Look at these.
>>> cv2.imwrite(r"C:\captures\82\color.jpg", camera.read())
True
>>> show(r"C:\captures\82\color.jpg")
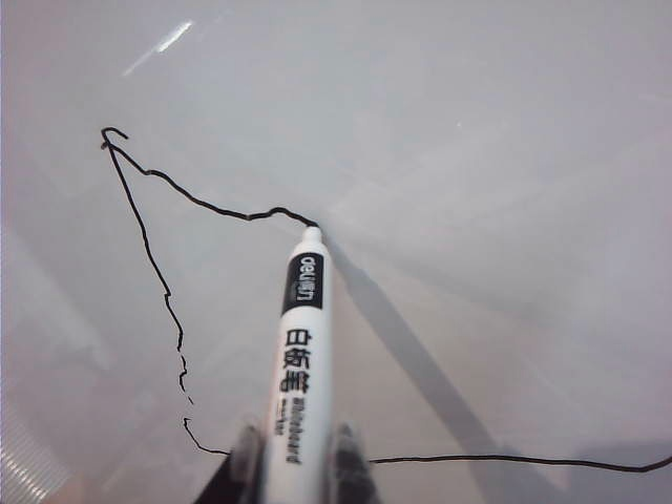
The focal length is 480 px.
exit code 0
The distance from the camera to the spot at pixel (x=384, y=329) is 0.208m.
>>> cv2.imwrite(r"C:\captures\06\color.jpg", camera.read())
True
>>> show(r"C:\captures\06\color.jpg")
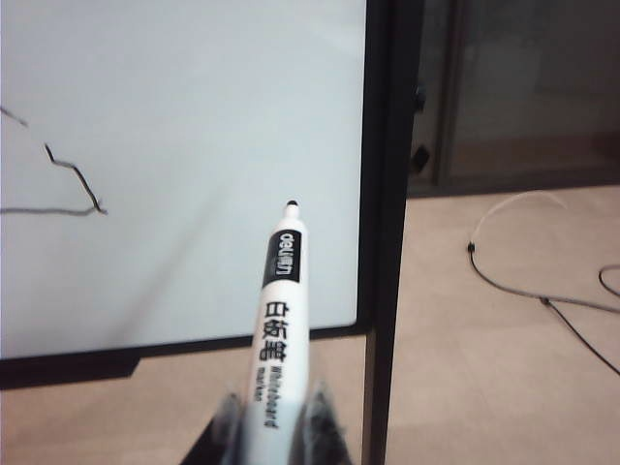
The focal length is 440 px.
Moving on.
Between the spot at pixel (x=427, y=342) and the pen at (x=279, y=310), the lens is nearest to the pen at (x=279, y=310).
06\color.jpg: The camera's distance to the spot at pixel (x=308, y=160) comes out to 0.371m.
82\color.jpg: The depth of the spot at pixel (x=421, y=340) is 0.204m.
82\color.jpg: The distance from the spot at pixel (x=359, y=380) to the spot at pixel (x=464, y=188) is 0.115m.
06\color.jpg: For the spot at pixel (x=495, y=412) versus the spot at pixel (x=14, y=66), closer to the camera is the spot at pixel (x=14, y=66).
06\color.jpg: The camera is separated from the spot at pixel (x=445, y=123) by 2.228m.
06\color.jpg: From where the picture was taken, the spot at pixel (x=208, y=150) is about 0.358m away.
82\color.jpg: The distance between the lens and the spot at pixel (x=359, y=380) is 0.232m.
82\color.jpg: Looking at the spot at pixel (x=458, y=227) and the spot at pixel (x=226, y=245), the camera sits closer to the spot at pixel (x=458, y=227).
